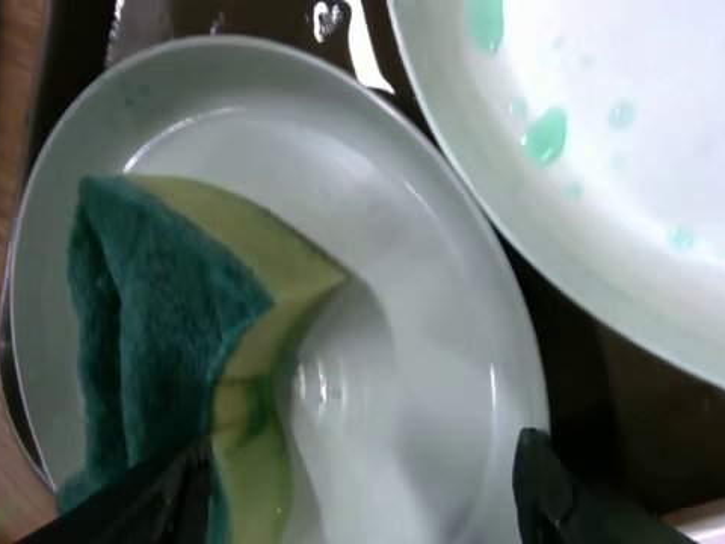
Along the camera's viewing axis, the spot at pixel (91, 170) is 6 inches out.
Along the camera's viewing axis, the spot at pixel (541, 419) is 4 inches out.
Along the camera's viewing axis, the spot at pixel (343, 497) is 6 inches out.
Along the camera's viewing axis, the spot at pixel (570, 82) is 4 inches out.
